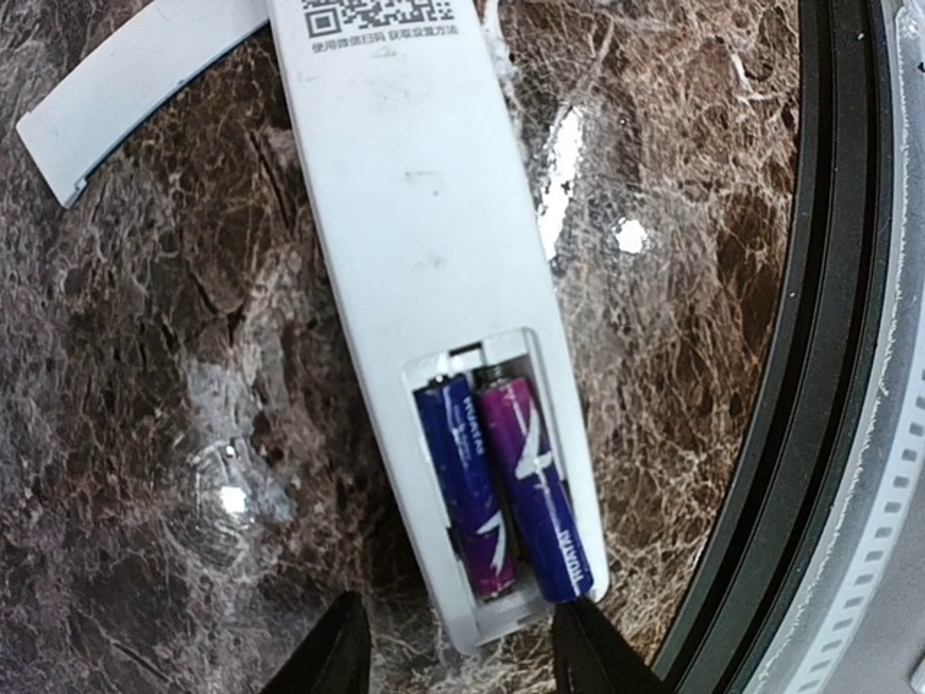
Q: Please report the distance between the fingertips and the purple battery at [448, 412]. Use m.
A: It's 0.045 metres.
